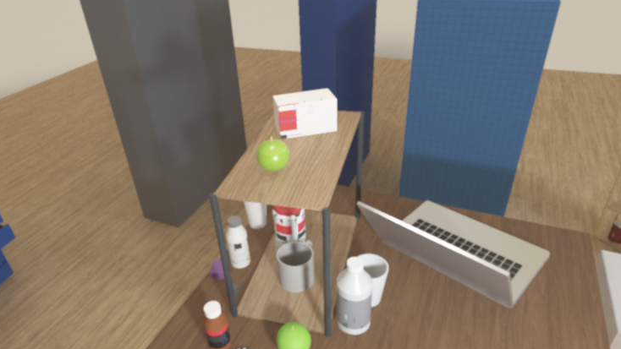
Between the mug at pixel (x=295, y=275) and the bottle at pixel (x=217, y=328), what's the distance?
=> About 0.7ft
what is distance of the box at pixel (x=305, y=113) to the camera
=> About 3.0ft
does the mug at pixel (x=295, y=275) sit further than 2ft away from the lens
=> Yes
